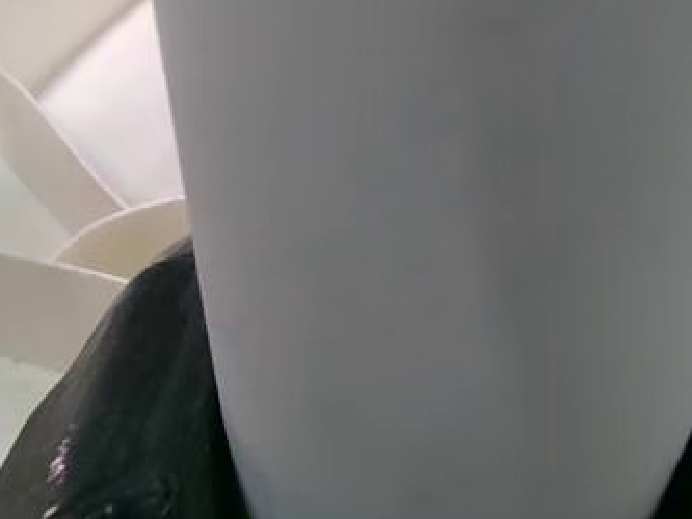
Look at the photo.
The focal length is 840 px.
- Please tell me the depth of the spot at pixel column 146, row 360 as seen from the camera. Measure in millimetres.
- Approx. 62 mm.
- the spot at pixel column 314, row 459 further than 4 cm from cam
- Yes.
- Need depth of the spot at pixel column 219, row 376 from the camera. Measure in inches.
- Approx. 2.5 in.
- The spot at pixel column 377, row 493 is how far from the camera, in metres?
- Approx. 0.059 m.
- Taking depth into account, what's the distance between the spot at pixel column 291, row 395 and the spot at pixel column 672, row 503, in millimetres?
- Approx. 29 mm.
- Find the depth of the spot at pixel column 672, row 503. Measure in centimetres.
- Approx. 6.3 cm.
